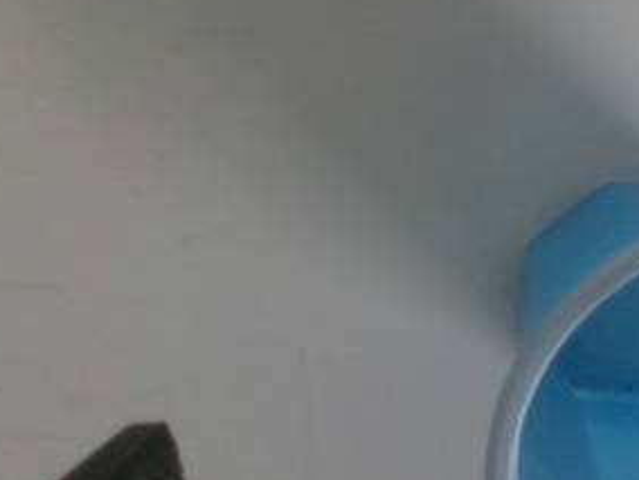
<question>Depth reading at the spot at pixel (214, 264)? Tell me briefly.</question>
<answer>7.9 in from the camera.</answer>
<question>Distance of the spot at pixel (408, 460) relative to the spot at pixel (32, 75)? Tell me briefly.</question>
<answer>Somewhere around 4.1 in.</answer>
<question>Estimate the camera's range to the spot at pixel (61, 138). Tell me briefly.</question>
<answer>The spot at pixel (61, 138) sits about 7.8 in away.</answer>
